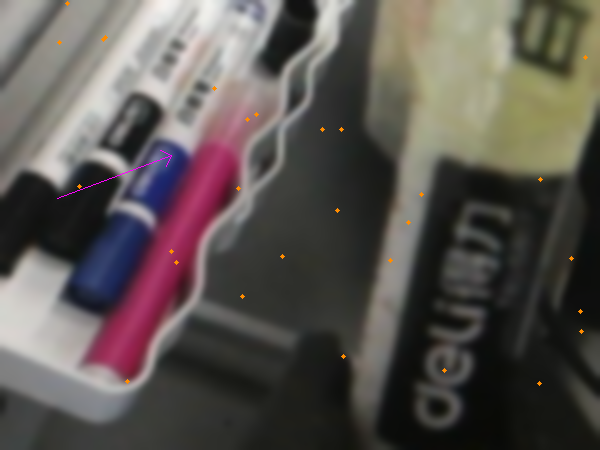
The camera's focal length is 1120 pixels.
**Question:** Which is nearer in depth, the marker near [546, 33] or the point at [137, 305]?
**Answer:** the marker near [546, 33]

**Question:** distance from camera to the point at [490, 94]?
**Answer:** 10.8 cm

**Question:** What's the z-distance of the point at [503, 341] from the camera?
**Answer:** 12.1 cm

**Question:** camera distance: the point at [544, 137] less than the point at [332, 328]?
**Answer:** yes

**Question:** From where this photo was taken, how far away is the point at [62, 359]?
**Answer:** 35.6 cm

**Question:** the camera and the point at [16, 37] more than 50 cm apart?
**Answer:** no

